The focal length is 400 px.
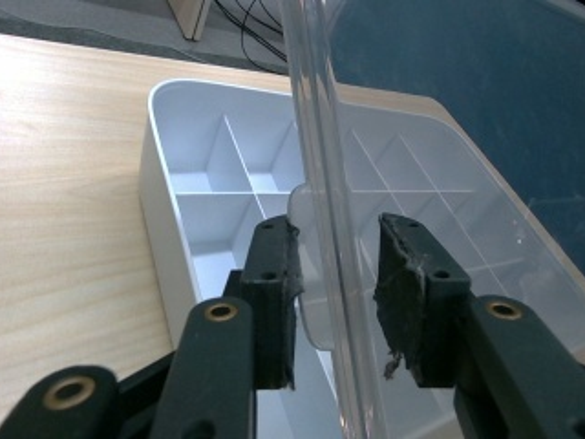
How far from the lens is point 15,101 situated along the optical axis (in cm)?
28.6

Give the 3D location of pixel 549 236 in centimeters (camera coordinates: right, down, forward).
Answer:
(13.4, 0.9, 20.2)

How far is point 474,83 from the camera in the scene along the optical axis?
180 millimetres

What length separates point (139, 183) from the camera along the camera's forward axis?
0.279m

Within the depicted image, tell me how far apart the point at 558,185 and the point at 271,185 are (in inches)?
8.53

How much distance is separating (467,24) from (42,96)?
292 millimetres

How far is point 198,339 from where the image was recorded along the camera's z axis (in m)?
0.062

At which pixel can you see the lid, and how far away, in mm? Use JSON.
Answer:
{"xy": [510, 138], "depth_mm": 192}

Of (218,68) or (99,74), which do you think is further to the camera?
(218,68)

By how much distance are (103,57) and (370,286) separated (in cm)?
34.5

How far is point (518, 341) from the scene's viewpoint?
0.195 ft

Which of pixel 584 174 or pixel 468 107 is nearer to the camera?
pixel 468 107

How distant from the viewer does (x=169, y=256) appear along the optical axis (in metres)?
0.216

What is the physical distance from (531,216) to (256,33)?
1845 millimetres

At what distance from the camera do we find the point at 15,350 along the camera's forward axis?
19.9 centimetres

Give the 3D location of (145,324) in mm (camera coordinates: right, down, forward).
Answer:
(-86, 61, 234)

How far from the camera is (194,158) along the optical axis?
12.08 inches

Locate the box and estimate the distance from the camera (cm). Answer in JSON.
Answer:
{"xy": [163, 200], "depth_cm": 21.6}

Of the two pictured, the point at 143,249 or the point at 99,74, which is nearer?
the point at 143,249
